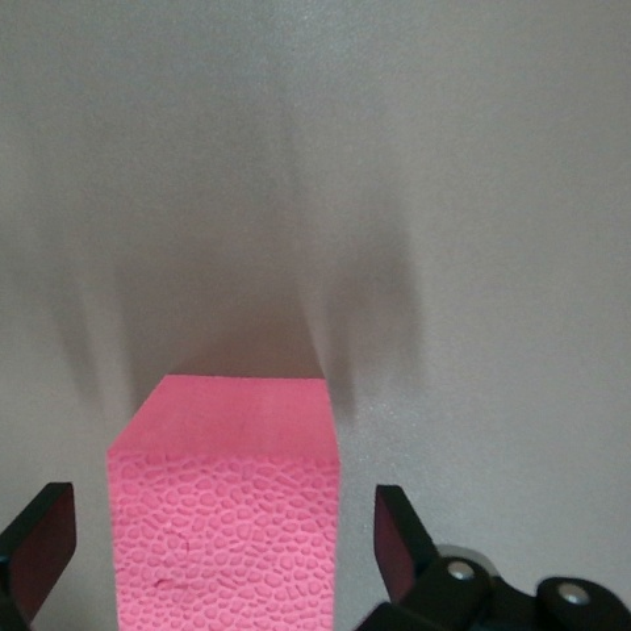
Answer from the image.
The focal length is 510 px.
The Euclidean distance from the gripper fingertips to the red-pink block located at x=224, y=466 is 4.5 centimetres.
